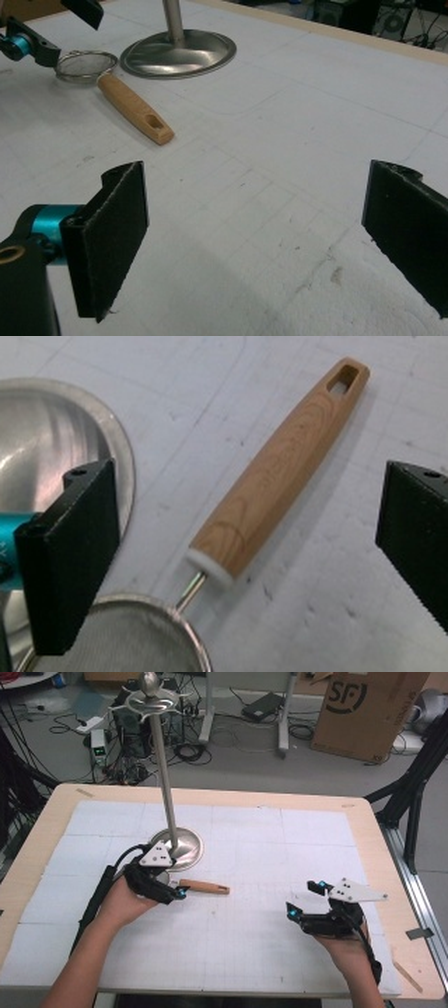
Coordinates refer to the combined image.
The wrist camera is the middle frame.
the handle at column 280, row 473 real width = 2.3cm
